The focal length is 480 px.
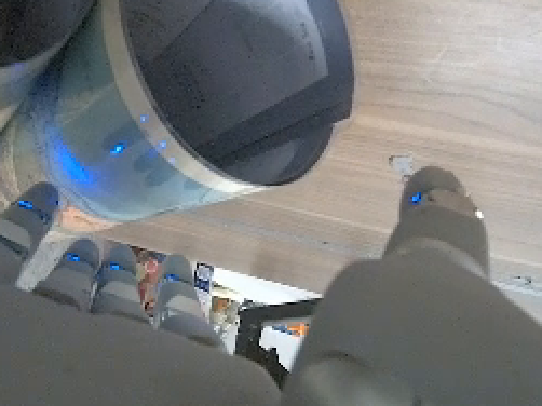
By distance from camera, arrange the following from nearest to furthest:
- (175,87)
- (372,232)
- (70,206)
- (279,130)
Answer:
(279,130) < (70,206) < (175,87) < (372,232)

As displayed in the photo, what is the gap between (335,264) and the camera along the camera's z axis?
585mm

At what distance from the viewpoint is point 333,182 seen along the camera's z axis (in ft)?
1.235

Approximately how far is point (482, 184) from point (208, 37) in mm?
201

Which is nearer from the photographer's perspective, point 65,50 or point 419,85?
point 65,50

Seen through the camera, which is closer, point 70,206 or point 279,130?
point 279,130

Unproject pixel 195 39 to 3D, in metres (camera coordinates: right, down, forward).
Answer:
(-0.040, -0.077, 0.240)

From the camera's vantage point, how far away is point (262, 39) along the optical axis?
0.215m

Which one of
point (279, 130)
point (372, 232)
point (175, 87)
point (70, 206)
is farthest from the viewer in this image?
point (372, 232)

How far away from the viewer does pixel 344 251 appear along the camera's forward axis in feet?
1.731

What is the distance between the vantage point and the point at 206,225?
56.7 centimetres

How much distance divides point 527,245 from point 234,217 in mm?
266

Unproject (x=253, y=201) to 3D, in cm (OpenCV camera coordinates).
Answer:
(-1.9, -0.1, 45.9)

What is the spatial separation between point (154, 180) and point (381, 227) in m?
0.302

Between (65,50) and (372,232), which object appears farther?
(372,232)

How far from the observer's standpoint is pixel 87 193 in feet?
0.689

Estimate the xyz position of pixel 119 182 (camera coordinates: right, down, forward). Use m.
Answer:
(-0.061, -0.008, 0.184)

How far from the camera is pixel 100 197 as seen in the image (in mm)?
207

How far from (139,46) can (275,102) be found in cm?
9.6

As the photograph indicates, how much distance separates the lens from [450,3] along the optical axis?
0.649ft

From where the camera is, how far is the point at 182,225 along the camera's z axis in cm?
59.5

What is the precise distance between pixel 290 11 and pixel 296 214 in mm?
273

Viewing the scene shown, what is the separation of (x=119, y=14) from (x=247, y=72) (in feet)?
0.326
